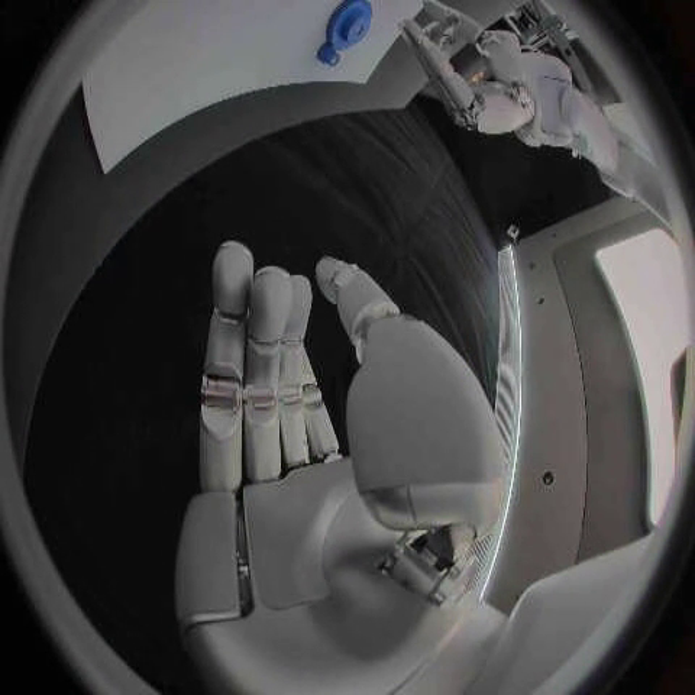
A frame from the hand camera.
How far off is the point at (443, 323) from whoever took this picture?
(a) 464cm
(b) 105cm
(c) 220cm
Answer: (b)
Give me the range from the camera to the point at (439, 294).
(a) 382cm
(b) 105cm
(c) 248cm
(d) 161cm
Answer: (b)
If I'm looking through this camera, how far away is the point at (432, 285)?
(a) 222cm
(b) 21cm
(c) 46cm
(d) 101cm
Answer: (d)
